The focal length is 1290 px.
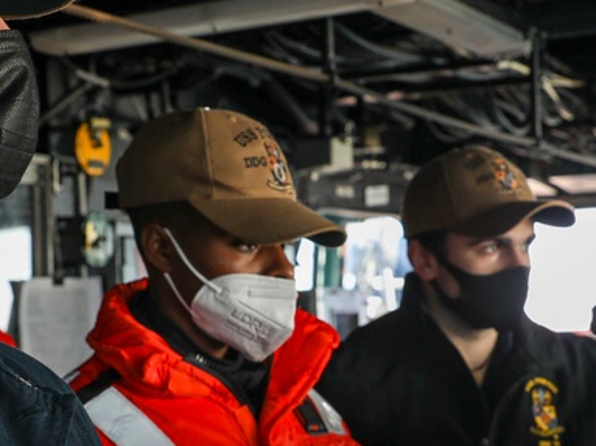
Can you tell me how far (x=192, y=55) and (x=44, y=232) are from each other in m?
1.02

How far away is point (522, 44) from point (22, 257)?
2.28 metres

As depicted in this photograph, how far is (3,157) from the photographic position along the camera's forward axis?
1.23 m

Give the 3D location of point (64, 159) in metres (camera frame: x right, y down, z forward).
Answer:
(-1.07, -0.29, 5.89)

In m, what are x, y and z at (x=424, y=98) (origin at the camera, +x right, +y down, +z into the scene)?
(0.70, -0.70, 7.54)

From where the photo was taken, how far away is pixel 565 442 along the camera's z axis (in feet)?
8.89

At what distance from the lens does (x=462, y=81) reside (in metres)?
6.59

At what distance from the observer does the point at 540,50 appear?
17.3 ft

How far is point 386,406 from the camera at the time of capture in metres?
2.65

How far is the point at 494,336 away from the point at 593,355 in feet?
0.75

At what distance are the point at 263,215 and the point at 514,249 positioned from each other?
749 mm

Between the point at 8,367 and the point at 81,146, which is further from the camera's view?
the point at 81,146

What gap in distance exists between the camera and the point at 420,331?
276cm

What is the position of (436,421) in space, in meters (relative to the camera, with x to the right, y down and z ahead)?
(0.28, 0.40, 2.63)

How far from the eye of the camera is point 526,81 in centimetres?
637

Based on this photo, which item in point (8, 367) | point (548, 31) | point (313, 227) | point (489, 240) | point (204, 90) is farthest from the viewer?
point (204, 90)

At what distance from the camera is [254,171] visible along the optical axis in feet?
7.61

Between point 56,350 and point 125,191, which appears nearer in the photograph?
point 125,191

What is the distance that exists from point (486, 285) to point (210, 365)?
2.62 feet

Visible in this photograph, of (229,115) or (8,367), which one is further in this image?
(229,115)

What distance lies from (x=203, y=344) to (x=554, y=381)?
884mm

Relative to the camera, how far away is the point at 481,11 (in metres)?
4.66

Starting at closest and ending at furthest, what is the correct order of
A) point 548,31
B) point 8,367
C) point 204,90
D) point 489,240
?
point 8,367, point 489,240, point 548,31, point 204,90
